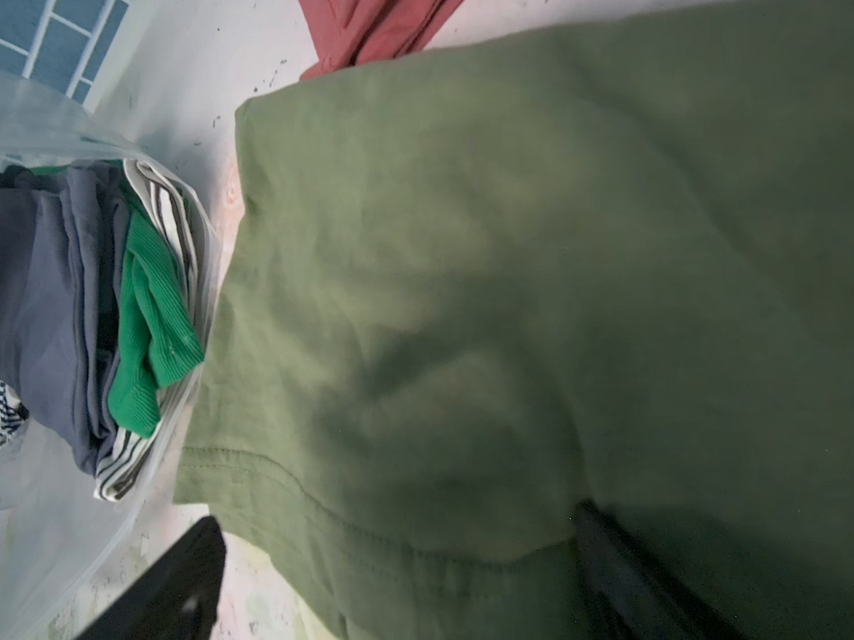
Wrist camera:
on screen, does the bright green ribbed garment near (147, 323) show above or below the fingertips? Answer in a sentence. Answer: The bright green ribbed garment near (147, 323) appears above the fingertips in the camera image.
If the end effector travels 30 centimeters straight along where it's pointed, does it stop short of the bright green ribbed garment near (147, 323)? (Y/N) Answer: N.
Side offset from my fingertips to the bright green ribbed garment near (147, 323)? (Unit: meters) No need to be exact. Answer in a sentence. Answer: The TCP must translate sideways to align with the bright green ribbed garment near (147, 323), by 0.15 meters to the left.
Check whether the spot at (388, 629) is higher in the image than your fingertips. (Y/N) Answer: N.
